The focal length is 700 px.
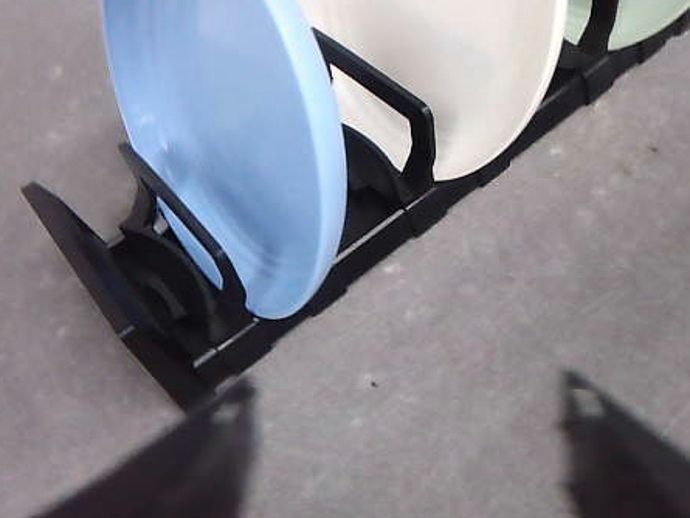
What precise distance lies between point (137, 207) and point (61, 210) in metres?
0.05

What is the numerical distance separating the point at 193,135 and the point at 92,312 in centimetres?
11.7

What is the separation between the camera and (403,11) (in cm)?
40.2

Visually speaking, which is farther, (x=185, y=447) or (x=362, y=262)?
(x=362, y=262)

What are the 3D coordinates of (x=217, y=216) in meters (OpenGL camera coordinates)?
(-0.071, 0.024, -0.401)

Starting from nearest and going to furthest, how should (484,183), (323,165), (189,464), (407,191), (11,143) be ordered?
(189,464)
(323,165)
(407,191)
(484,183)
(11,143)

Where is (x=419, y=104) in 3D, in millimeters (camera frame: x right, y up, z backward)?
(38, 78, -352)

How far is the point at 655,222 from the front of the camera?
375 millimetres

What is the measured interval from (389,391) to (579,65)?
233 millimetres

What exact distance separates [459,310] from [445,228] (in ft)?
0.19

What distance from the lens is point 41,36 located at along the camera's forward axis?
0.59 m

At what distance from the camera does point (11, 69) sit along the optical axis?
1.883 ft

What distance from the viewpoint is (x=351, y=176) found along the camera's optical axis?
416 mm

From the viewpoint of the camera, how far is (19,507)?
1.179 ft

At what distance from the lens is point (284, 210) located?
1.159 feet

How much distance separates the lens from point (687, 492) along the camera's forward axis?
0.09 meters

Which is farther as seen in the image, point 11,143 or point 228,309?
point 11,143

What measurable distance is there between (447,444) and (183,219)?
0.16 metres

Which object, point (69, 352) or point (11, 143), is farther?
point (11, 143)

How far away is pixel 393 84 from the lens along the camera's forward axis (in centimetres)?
36.4

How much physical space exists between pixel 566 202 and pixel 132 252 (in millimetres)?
250

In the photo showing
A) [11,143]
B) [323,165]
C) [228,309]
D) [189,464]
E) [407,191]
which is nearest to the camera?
[189,464]

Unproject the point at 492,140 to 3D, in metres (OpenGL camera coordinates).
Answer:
(0.076, 0.062, -0.358)
